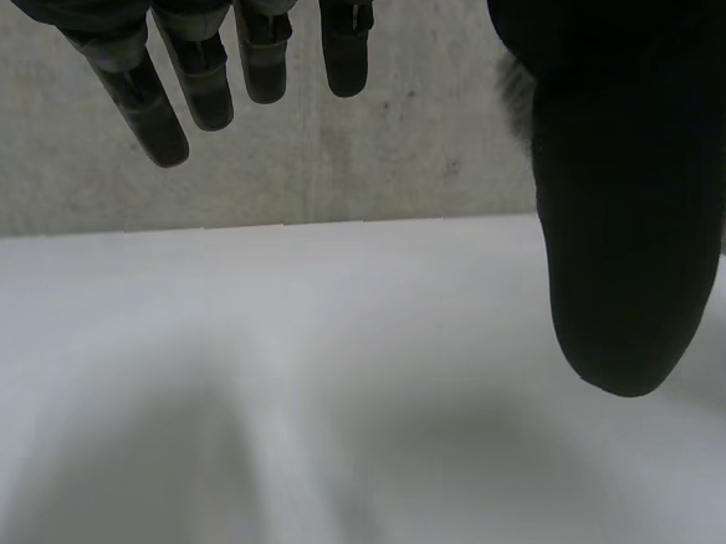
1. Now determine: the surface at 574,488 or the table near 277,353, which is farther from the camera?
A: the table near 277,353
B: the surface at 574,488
A
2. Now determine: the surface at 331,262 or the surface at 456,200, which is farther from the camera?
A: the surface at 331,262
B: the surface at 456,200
B
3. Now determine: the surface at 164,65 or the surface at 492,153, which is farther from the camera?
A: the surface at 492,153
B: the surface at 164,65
A
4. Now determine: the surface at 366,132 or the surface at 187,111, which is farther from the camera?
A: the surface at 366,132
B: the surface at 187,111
A
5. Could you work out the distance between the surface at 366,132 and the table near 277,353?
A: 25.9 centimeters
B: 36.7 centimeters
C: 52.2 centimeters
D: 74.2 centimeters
B
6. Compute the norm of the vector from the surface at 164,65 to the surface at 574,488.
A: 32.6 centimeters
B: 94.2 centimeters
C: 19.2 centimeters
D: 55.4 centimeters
D
